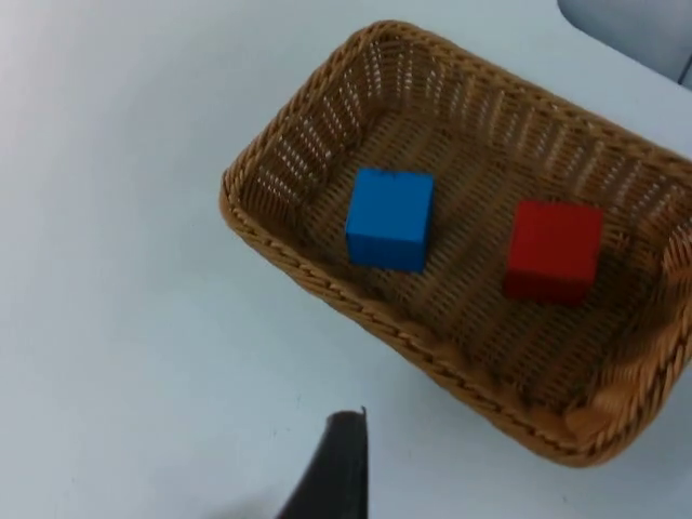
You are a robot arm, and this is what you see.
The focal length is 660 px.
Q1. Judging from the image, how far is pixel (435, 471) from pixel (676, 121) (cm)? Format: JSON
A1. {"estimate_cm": 30.0}

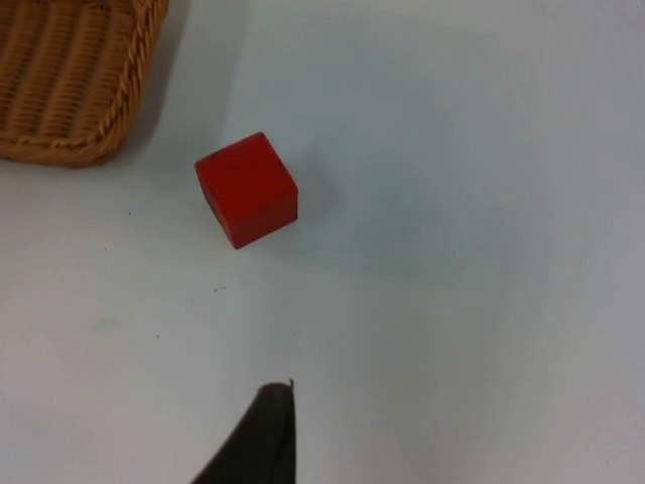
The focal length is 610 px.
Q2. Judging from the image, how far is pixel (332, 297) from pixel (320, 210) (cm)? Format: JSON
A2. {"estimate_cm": 6.5}

